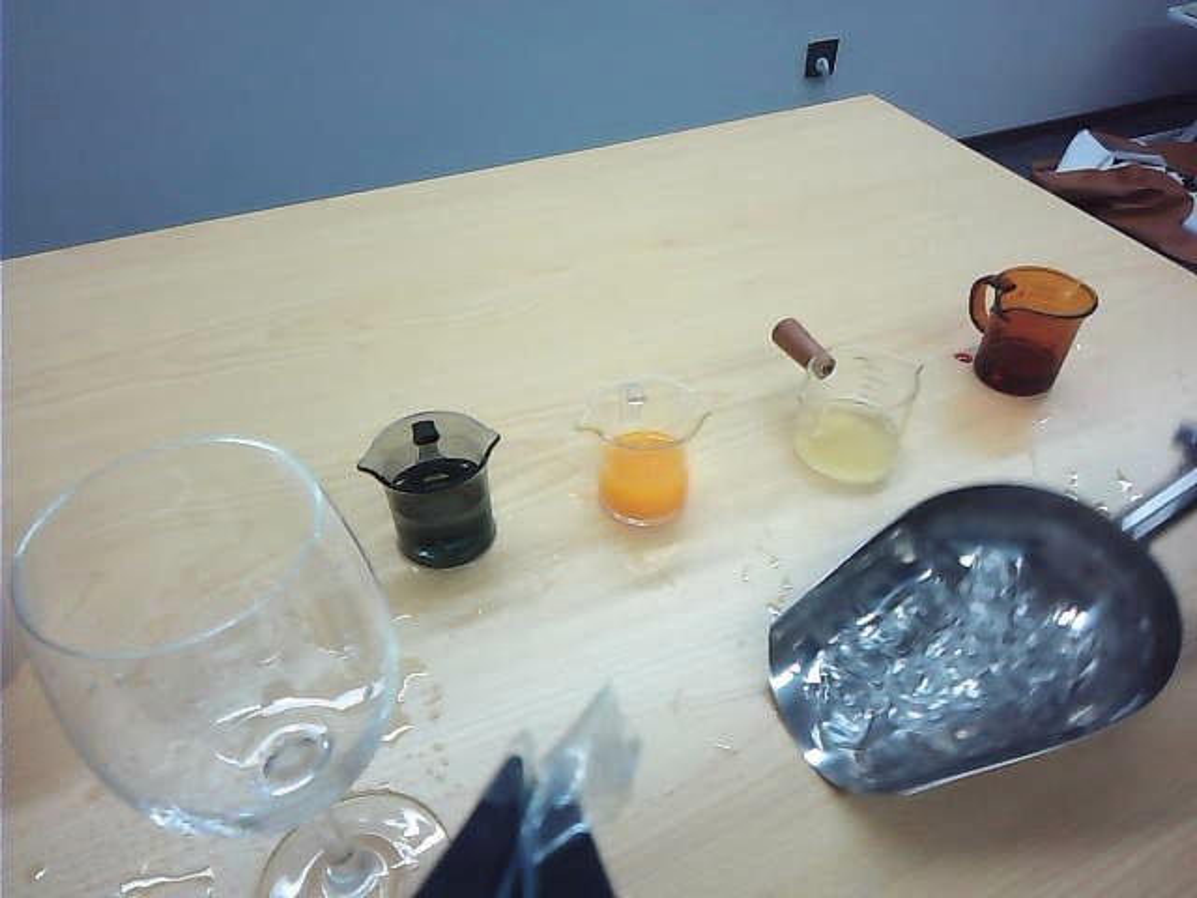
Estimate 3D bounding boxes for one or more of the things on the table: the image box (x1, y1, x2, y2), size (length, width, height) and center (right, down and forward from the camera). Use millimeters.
- black glass cup: [357, 412, 499, 569], [58, 58, 58], [-81, 24, 434] mm
- glass cup with orange liquid: [578, 378, 711, 526], [62, 56, 55], [24, 5, 456] mm

